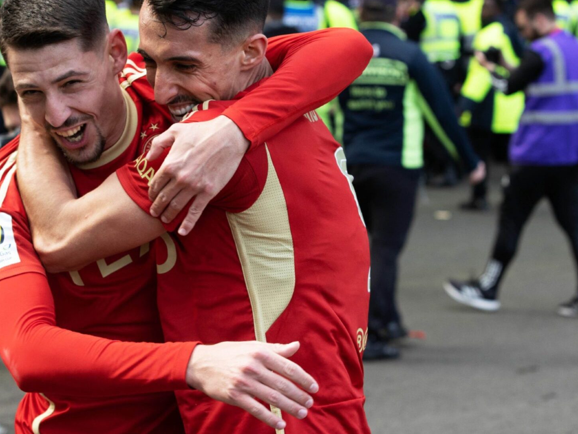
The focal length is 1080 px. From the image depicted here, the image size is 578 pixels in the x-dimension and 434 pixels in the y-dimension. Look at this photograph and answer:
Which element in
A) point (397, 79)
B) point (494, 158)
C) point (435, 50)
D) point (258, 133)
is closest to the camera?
point (258, 133)

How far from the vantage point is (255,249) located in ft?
6.97

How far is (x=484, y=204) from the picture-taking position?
11.7 metres

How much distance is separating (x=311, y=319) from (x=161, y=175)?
16.7 inches

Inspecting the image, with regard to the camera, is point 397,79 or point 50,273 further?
point 397,79

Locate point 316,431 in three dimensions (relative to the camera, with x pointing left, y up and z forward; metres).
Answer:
(-0.05, -0.43, 2.14)

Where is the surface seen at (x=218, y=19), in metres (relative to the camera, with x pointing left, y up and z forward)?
(0.14, 0.40, 2.19)

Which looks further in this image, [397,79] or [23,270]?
[397,79]

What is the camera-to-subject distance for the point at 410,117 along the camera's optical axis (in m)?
6.68

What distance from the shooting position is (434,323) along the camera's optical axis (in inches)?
290

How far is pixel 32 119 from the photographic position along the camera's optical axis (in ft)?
7.73

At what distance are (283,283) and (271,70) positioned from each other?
60cm

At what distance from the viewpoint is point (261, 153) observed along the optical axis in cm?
214

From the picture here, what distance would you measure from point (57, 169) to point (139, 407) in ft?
1.84

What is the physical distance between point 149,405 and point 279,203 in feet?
1.97

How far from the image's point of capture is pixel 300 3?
38.9 ft

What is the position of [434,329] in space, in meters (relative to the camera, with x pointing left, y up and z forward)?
(-0.97, -0.75, 7.21)

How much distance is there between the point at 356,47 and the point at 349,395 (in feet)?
2.97

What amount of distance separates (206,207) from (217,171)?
0.14 metres

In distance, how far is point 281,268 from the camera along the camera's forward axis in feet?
7.01

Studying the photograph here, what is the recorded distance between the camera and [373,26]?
22.2ft

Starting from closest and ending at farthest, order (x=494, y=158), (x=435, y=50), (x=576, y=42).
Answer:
1. (x=576, y=42)
2. (x=435, y=50)
3. (x=494, y=158)
